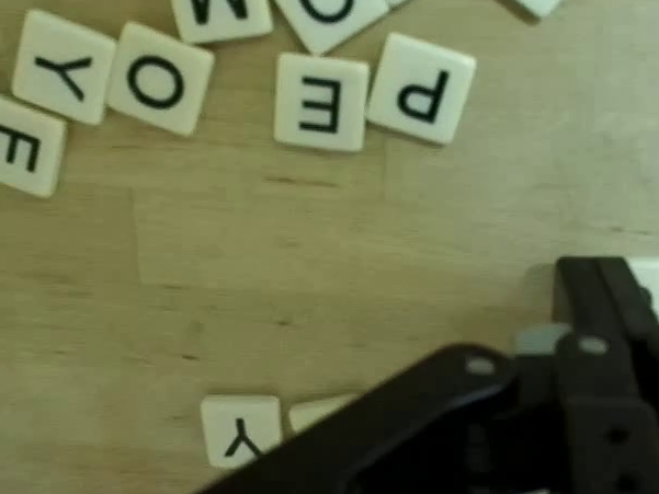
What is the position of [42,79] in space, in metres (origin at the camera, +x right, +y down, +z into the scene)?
(-0.058, -0.035, 0.176)

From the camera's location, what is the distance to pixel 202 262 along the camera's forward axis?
190mm

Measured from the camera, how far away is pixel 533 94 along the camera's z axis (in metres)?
0.162

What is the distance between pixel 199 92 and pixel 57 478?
0.368 feet

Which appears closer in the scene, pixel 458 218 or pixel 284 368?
pixel 458 218

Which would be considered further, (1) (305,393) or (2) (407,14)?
(1) (305,393)

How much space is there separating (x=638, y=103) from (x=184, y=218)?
10.2cm

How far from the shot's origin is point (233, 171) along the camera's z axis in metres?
0.180

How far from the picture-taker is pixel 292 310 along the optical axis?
0.191m

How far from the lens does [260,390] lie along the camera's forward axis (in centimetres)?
20.0

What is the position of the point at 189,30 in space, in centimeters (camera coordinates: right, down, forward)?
(-2.8, -4.4, 16.6)

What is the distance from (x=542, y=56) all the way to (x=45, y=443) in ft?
0.510

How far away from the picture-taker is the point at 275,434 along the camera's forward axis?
20.0 centimetres

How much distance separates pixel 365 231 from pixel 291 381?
0.044 m

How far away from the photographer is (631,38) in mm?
154

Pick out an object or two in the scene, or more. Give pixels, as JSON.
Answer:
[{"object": "single tile", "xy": [656, 284]}]

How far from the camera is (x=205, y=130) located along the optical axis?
0.178 meters
